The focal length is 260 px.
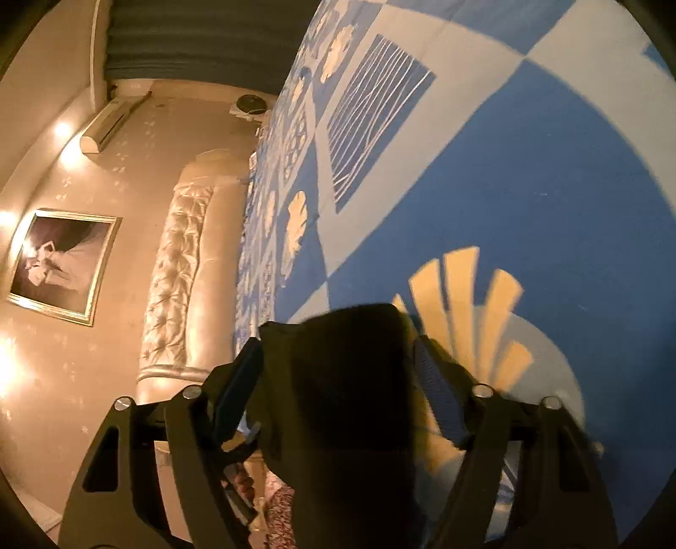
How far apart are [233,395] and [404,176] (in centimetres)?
14.4

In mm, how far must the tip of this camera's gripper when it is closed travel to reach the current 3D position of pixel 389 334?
26

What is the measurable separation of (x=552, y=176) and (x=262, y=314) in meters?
0.60

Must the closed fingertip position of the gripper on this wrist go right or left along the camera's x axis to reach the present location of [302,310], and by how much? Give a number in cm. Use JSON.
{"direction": "left", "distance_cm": 4.4}

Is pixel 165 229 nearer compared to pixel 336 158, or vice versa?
pixel 336 158

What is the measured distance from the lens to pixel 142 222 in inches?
60.24

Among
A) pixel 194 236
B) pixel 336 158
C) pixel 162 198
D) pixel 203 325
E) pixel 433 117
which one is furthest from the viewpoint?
pixel 162 198

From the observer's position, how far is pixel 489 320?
0.09 m

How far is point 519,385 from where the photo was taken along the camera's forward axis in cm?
6.9

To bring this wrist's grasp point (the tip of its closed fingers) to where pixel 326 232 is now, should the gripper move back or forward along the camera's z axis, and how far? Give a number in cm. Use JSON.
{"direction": "forward", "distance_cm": 12.7}

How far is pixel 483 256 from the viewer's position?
93mm

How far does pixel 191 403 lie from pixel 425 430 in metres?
0.11

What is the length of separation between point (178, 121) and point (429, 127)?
3.02 m

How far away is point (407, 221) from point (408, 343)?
6.7 centimetres

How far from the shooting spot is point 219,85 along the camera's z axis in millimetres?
2175

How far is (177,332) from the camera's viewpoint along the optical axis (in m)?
1.13

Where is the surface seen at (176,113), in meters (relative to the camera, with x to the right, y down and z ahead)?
(-1.813, -1.793, 2.076)

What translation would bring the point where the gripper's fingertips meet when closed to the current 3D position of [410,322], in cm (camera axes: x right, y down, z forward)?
(3.6, -1.0, 0.2)

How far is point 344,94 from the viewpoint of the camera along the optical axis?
0.862 feet

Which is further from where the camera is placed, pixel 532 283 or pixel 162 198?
pixel 162 198

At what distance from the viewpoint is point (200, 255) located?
1353 millimetres

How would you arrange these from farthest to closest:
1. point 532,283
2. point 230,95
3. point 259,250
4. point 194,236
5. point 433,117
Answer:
point 230,95
point 194,236
point 259,250
point 433,117
point 532,283

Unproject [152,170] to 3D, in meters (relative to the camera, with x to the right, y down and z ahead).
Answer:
(-1.639, -0.905, 1.718)

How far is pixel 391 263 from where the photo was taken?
0.502 ft

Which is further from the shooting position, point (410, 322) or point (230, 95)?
point (230, 95)

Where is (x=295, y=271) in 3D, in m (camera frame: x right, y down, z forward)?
(-0.059, -0.003, 0.347)

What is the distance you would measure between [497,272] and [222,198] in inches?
68.23
